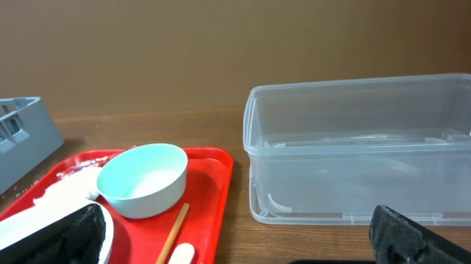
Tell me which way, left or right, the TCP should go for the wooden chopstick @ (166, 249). left
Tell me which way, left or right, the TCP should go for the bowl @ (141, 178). left
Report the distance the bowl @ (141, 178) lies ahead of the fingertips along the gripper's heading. 26 centimeters
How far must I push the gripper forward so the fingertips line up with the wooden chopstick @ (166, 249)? 14 centimeters
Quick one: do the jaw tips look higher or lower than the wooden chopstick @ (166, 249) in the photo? higher
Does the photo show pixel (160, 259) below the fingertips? yes
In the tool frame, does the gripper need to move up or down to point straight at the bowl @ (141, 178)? down
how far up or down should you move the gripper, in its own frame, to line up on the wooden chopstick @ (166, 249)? down: 18 centimeters
